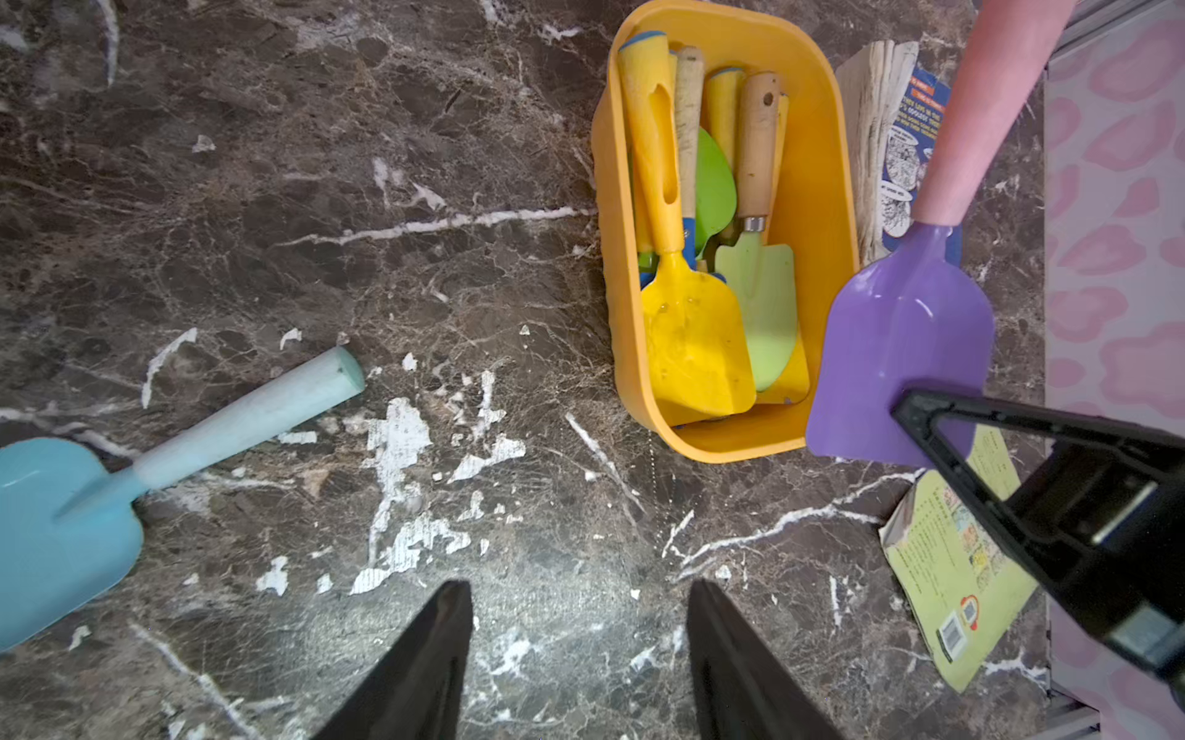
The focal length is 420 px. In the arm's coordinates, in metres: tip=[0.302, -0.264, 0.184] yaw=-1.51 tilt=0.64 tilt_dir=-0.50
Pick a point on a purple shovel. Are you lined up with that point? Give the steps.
Purple shovel: pixel (911, 327)
Where the gripper would land if it went straight down: (476, 473)
Offset right in the image ≈ 0.168 m
Offset up in the image ≈ 0.072 m
Image right, in the arm's axes = (cos(yaw), sin(yaw)) = (cos(-1.51), sin(-1.51)) = (0.061, -0.998)
Image up, in the arm's axes = (-sin(yaw), cos(yaw)) = (0.998, 0.061)
Move = offset right × image right + offset up × image up = 0.168 × (0.061, -0.998) + 0.072 × (0.998, 0.061) = (0.082, -0.163) m
Target = tip + move = (0.302, -0.264) + (0.082, -0.163) = (0.384, -0.427) m
Distance to move = √(0.082² + (-0.163)²) = 0.182 m
Lined up (within 0.02 m)? 0.182 ≥ 0.02, so no
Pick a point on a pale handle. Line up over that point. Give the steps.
Pale handle: pixel (1018, 26)
Where the gripper would land if it went straight down: (476, 473)
Offset right in the image ≈ 0.147 m
Offset up in the image ≈ 0.157 m
Image right, in the arm's axes = (cos(yaw), sin(yaw)) = (cos(-1.51), sin(-1.51)) = (0.061, -0.998)
Image up, in the arm's axes = (-sin(yaw), cos(yaw)) = (0.998, 0.061)
Move = offset right × image right + offset up × image up = 0.147 × (0.061, -0.998) + 0.157 × (0.998, 0.061) = (0.166, -0.137) m
Target = tip + move = (0.302, -0.264) + (0.166, -0.137) = (0.468, -0.401) m
Distance to move = √(0.166² + (-0.137)²) = 0.215 m
Lined up before moving (within 0.02 m)? 0.215 ≥ 0.02, so no
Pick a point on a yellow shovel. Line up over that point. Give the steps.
Yellow shovel: pixel (701, 374)
Where the gripper would land if it went straight down: (476, 473)
Offset right in the image ≈ 0.133 m
Offset up in the image ≈ 0.057 m
Image right, in the arm's axes = (cos(yaw), sin(yaw)) = (cos(-1.51), sin(-1.51)) = (0.061, -0.998)
Image up, in the arm's axes = (-sin(yaw), cos(yaw)) = (0.998, 0.061)
Move = offset right × image right + offset up × image up = 0.133 × (0.061, -0.998) + 0.057 × (0.998, 0.061) = (0.065, -0.129) m
Target = tip + move = (0.302, -0.264) + (0.065, -0.129) = (0.367, -0.393) m
Distance to move = √(0.065² + (-0.129)²) = 0.144 m
Lined up before moving (within 0.02 m)? 0.144 ≥ 0.02, so no
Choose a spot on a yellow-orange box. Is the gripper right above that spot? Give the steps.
Yellow-orange box: pixel (738, 37)
Where the gripper would land if it went straight down: (476, 473)
Offset right in the image ≈ 0.145 m
Offset up in the image ≈ 0.251 m
Image right, in the arm's axes = (cos(yaw), sin(yaw)) = (cos(-1.51), sin(-1.51)) = (0.061, -0.998)
Image up, in the arm's axes = (-sin(yaw), cos(yaw)) = (0.998, 0.061)
Move = offset right × image right + offset up × image up = 0.145 × (0.061, -0.998) + 0.251 × (0.998, 0.061) = (0.259, -0.129) m
Target = tip + move = (0.302, -0.264) + (0.259, -0.129) = (0.561, -0.393) m
Distance to move = √(0.259² + (-0.129)²) = 0.289 m
Lined up (within 0.02 m)? 0.289 ≥ 0.02, so no
